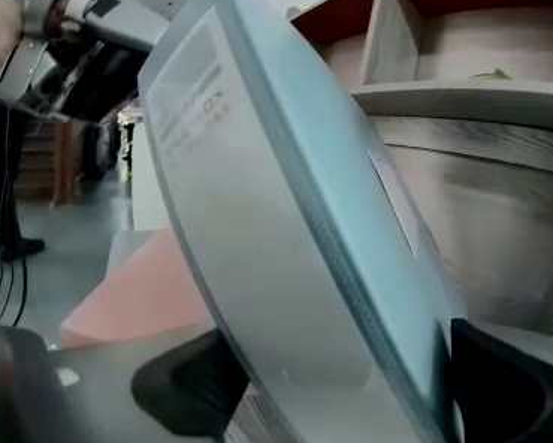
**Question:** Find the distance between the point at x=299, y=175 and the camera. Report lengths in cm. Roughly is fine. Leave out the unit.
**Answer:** 5

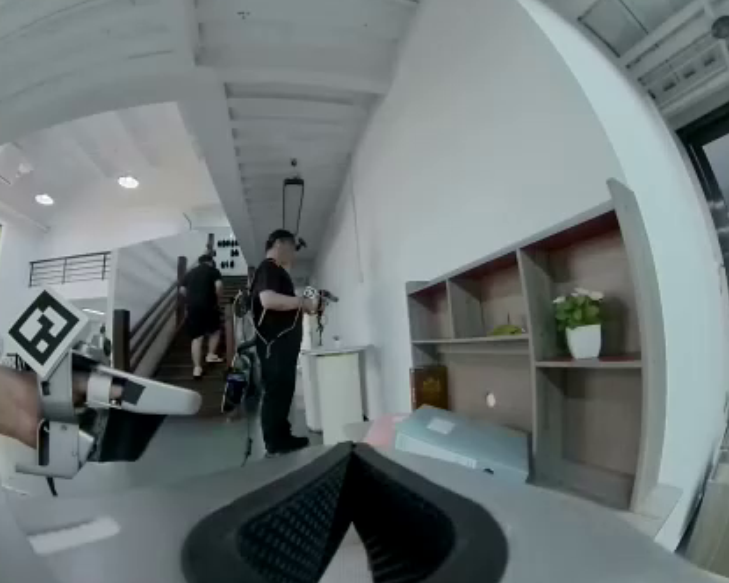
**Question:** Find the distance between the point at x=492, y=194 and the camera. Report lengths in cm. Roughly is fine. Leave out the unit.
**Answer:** 84

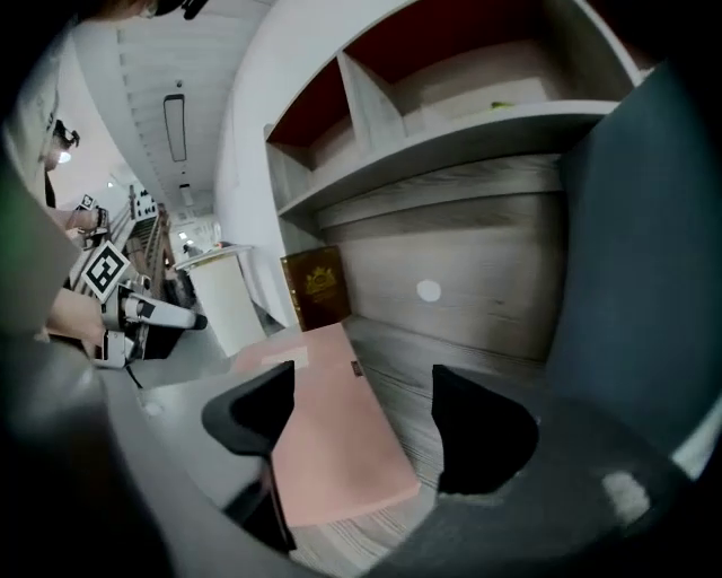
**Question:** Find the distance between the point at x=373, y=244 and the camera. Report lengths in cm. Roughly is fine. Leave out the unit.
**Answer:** 39

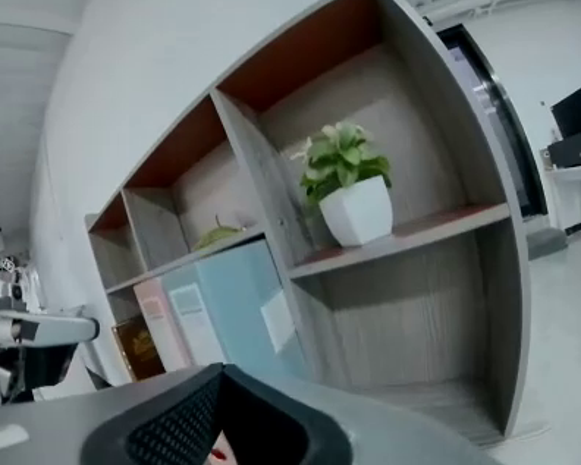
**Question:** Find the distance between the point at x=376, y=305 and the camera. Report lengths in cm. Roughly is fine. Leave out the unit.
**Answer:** 37

